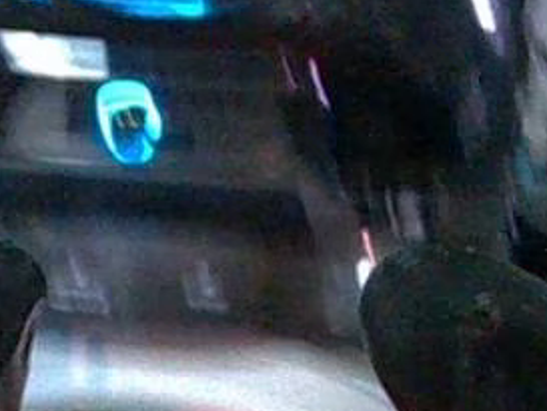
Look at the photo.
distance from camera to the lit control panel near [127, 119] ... 50.7cm.
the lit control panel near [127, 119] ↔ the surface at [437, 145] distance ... 19.7cm.
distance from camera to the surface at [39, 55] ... 48.9cm.
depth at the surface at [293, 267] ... 54.2cm.
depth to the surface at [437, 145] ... 53.4cm.
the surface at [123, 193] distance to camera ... 51.8cm.
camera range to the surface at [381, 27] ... 50.0cm.
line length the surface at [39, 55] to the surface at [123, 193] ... 10.2cm.
